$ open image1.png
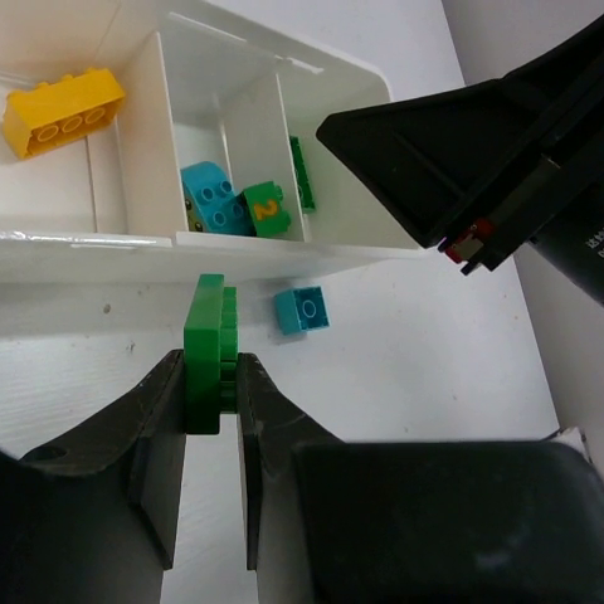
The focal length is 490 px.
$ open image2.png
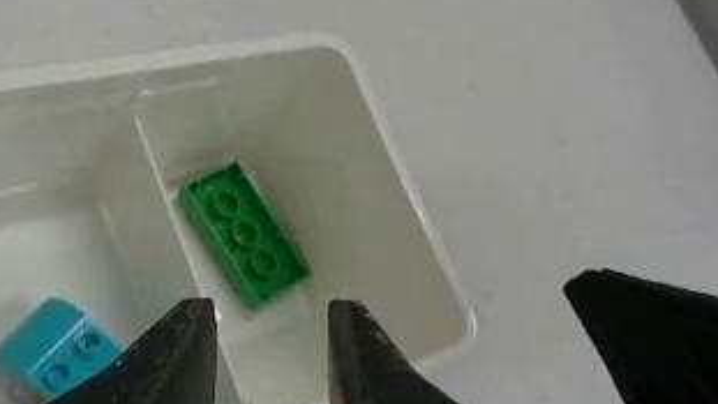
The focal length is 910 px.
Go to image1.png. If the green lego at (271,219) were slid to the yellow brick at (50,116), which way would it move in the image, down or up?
up

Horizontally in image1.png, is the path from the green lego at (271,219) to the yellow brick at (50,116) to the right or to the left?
left

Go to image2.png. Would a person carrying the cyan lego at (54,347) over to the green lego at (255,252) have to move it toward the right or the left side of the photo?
right

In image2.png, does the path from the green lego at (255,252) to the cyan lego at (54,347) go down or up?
down

